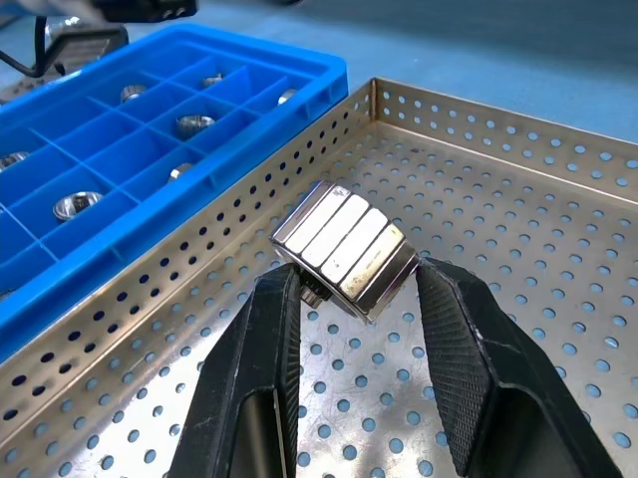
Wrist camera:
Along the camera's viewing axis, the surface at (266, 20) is 52.8 centimetres out.
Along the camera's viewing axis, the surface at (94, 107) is 37.2 centimetres out.
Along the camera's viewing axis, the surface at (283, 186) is 28.5 centimetres out.
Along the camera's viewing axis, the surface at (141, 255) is 22.0 centimetres out.
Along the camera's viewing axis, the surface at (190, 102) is 33.3 centimetres out.
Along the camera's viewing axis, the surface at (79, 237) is 24.9 centimetres out.
